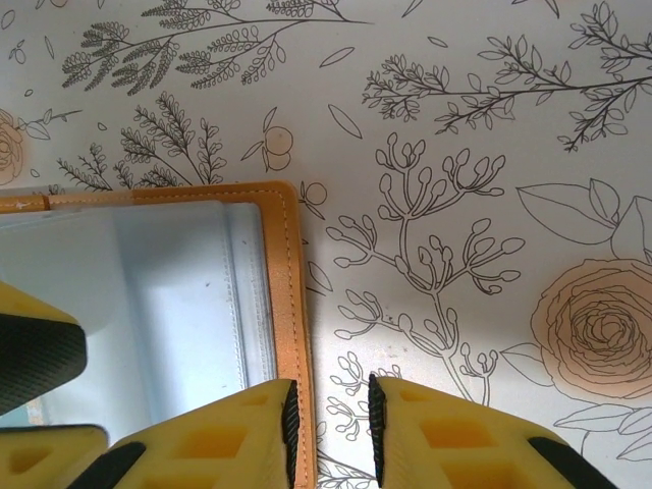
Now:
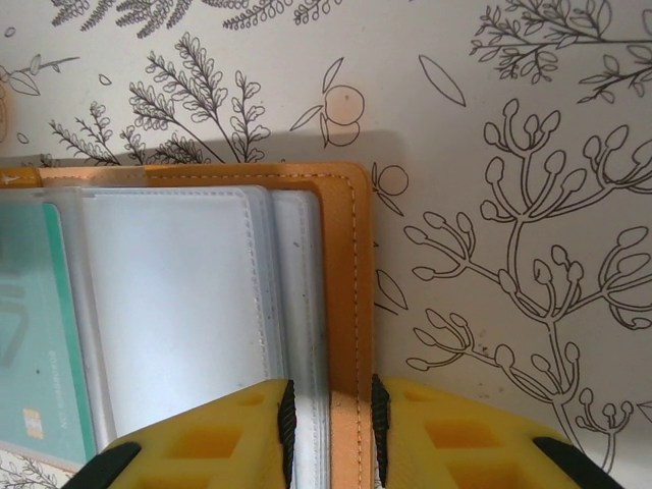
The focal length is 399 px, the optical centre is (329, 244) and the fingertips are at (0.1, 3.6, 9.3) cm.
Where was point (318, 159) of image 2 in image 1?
[259, 179]
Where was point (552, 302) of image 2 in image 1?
[434, 277]
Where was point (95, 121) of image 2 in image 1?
[93, 158]
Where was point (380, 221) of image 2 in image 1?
[308, 224]
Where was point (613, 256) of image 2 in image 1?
[471, 240]
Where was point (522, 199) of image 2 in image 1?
[405, 202]
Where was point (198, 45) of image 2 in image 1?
[172, 100]
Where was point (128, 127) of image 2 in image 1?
[120, 162]
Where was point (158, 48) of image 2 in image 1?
[143, 102]
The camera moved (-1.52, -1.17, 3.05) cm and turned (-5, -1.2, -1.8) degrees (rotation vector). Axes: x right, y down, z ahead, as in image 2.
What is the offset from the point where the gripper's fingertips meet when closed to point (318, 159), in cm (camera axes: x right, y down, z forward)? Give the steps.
Match in image 1: (259, 179)
Lens distortion: small
Corrected for the turn = (259, 179) rotated by (5, 1.2, 1.8) degrees = (269, 141)
Shift in x = 269 - 318 = -49 px
Pixels from centre = 269 - 329 = -60 px
Depth = (focal length × move right - pixels from centre × move ahead) / shift = (399 × (-1.52) - (-60) × 3.05) / (-49) = (-606.48 - (-183)) / (-49) = -423.48 / (-49) = 8.6 cm
Right of the camera = (x - centre x) × depth / focal length = (318 - 329) × 8.6 / 399 = -0.2 cm
Down from the camera = (y - centre y) × depth / focal length = (159 - 244) × 8.6 / 399 = -1.8 cm
From the fingertips = (right, down, depth) - fingertips = (-0.2, -1.8, 8.6) - (0.1, 3.6, 9.3) = (-0.3, -5.4, -0.7) cm
Between the fingers? no
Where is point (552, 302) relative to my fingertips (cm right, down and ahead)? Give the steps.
Match in image 1: (434, 277)
Lens distortion: small
Corrected for the turn = (434, 277) rotated by (5, 1.2, 1.8) degrees = (442, 246)
Shift in x = 442 - 552 = -110 px
Pixels from centre = 442 - 329 = 113 px
Depth = (focal length × move right - pixels from centre × move ahead) / shift = (399 × (-1.52) - 113 × 3.05) / (-110) = (-606.48 - 344.65) / (-110) = -951.13 / (-110) = 8.6 cm
Right of the camera = (x - centre x) × depth / focal length = (552 - 329) × 8.6 / 399 = 4.8 cm
Down from the camera = (y - centre y) × depth / focal length = (302 - 244) × 8.6 / 399 = 1.3 cm
From the fingertips = (right, down, depth) - fingertips = (4.8, 1.3, 8.6) - (0.1, 3.6, 9.3) = (4.7, -2.3, -0.7) cm
Between the fingers? no
